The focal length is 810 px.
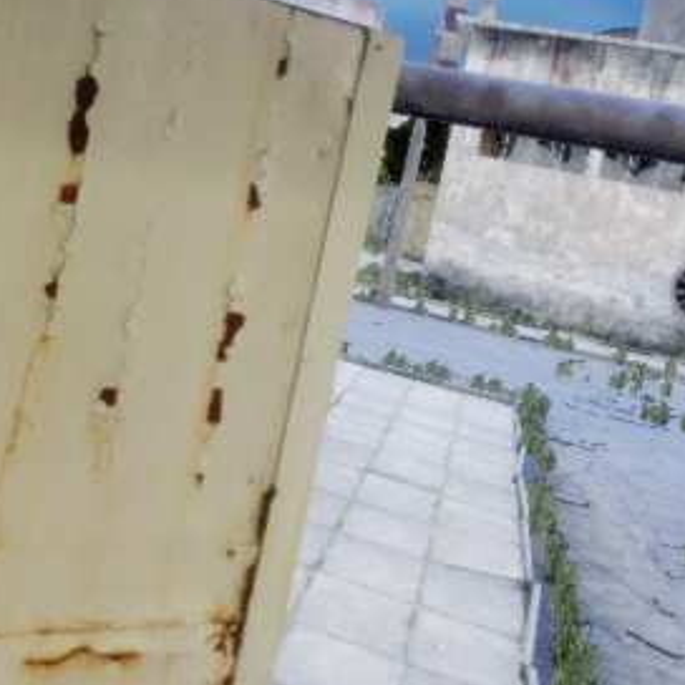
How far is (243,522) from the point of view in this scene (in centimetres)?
245

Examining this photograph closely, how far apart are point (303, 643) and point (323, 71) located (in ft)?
19.3

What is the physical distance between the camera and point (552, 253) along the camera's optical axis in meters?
28.4

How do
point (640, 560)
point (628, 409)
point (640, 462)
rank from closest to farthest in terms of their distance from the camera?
1. point (640, 560)
2. point (640, 462)
3. point (628, 409)

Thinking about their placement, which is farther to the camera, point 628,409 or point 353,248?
point 628,409

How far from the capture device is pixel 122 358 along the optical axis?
83.9 inches

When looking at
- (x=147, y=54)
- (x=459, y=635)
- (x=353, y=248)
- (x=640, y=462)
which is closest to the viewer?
(x=147, y=54)

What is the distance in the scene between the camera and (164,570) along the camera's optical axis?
2.37m

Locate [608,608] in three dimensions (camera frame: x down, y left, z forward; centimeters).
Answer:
(263, -268, 923)

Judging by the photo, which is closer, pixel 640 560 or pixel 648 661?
pixel 648 661

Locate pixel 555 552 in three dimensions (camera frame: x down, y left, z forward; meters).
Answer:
(2.12, -2.20, 9.32)

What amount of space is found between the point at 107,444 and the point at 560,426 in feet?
48.4

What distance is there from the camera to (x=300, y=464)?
8.18ft

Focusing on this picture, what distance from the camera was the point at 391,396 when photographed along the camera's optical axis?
15.4 metres

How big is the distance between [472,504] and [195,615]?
354 inches

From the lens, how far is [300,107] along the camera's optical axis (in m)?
2.16

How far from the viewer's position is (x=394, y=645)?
750cm

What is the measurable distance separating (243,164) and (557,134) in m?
8.29

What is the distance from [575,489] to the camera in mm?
12608

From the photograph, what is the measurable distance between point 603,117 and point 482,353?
12.7 metres

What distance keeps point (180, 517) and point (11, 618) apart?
0.50 meters

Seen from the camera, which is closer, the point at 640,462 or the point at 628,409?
the point at 640,462

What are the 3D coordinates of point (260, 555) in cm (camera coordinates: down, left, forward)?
(61, 25, 251)
